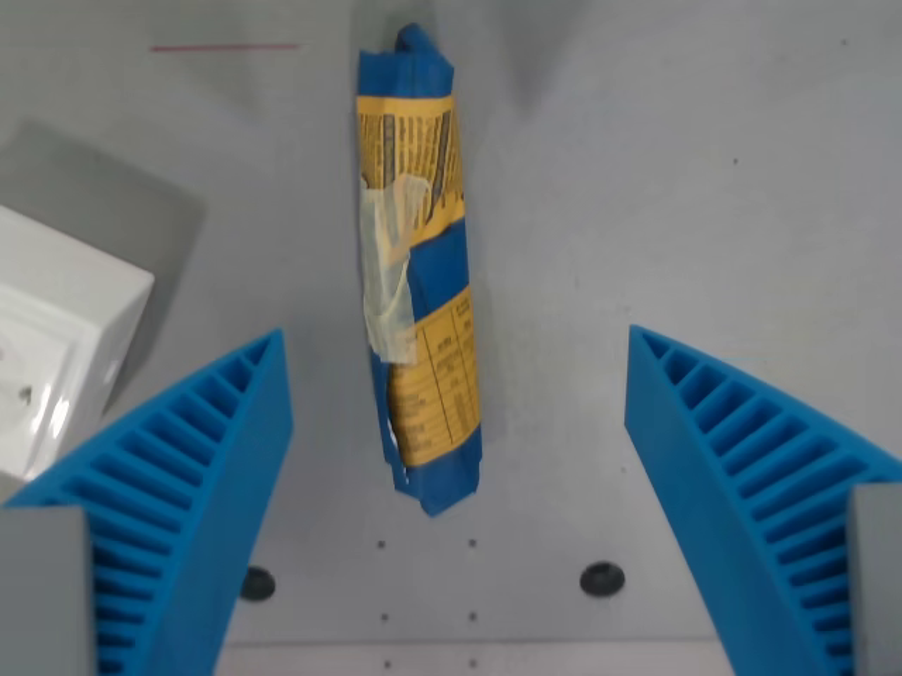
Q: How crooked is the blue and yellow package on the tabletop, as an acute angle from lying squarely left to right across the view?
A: Approx. 85 degrees
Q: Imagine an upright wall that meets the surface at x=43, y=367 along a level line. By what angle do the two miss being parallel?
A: Approx. 88 degrees
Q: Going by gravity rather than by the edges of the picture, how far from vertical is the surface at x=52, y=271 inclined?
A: Approx. 2 degrees
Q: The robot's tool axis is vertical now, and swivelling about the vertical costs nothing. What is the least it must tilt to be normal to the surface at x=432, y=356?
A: Approx. 43 degrees
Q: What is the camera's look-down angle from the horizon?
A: Approx. 67 degrees
